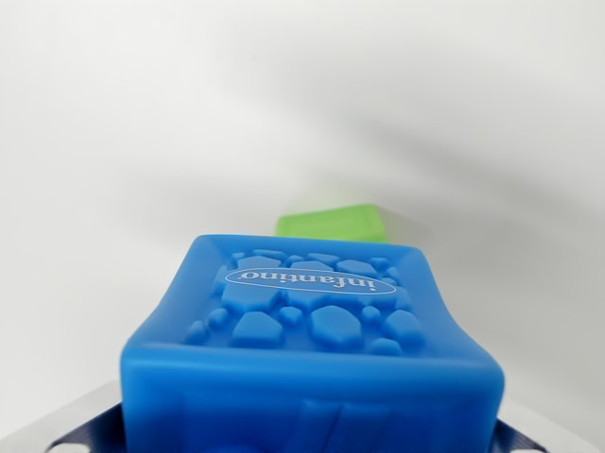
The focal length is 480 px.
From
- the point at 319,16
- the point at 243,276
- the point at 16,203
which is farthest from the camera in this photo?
the point at 16,203

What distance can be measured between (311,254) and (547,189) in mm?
206

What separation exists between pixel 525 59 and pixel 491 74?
0.70 inches

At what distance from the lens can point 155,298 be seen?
0.282 m

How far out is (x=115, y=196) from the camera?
265mm

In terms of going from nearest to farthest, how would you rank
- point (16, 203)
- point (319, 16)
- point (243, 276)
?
1. point (243, 276)
2. point (319, 16)
3. point (16, 203)

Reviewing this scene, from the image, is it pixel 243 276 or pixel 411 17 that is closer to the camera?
pixel 243 276

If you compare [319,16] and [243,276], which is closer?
[243,276]

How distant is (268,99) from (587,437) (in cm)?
29.1

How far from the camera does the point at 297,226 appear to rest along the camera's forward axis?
24.5cm

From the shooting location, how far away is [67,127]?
10.01 inches

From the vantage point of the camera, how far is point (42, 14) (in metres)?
0.239

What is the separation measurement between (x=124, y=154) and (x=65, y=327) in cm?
11.3

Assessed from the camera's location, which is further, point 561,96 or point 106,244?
point 106,244

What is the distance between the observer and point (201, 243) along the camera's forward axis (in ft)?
0.347

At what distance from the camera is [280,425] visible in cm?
7.3

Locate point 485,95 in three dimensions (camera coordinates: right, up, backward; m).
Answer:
(0.091, 0.069, -0.250)

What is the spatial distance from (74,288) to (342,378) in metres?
0.253

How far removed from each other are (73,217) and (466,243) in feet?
0.726

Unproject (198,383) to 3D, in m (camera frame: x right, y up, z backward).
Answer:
(-0.016, -0.023, -0.070)

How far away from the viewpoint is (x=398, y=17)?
0.784 feet

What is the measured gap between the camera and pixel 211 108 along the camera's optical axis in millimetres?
251

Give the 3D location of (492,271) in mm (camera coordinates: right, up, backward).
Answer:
(105, -25, -277)
